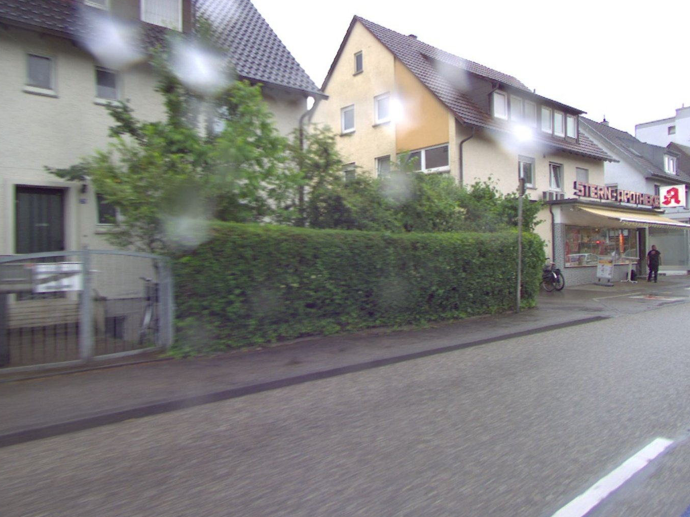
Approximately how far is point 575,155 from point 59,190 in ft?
76.7

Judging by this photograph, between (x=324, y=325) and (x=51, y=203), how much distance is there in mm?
6474

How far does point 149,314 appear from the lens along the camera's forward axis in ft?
25.4

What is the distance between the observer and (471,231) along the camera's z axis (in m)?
11.5

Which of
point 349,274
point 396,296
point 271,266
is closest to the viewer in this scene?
point 271,266

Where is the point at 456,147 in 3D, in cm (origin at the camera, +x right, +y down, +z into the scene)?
(413, -399, 1907)

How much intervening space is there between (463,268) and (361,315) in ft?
8.72

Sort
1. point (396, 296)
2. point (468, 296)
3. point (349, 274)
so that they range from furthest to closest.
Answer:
point (468, 296)
point (396, 296)
point (349, 274)

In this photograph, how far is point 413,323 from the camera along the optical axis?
9645mm

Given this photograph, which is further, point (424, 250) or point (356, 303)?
point (424, 250)

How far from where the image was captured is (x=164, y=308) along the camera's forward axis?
658 cm

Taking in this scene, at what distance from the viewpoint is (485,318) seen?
35.4ft

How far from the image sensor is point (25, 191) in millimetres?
9764

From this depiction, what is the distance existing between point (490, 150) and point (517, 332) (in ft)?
42.7

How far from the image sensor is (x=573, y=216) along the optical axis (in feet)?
68.4

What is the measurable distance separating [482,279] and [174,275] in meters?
6.65

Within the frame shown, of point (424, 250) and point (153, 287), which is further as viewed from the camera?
point (424, 250)

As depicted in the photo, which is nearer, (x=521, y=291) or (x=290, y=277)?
(x=290, y=277)

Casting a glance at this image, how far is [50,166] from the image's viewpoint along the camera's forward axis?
984 cm

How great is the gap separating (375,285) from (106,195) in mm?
4502

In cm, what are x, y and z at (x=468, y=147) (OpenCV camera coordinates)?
(470, -410, 1954)

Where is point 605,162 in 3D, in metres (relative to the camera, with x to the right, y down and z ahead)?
(13.85, -4.97, 27.82)

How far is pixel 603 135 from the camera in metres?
33.6
